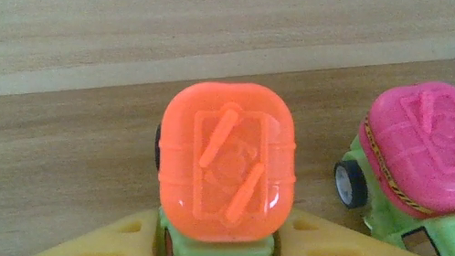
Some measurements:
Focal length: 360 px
Width-wise, the orange-topped toy at column 227, row 144 comes in at 24mm.
The orange-topped toy at column 227, row 144 lies at roughly 63mm from the camera.
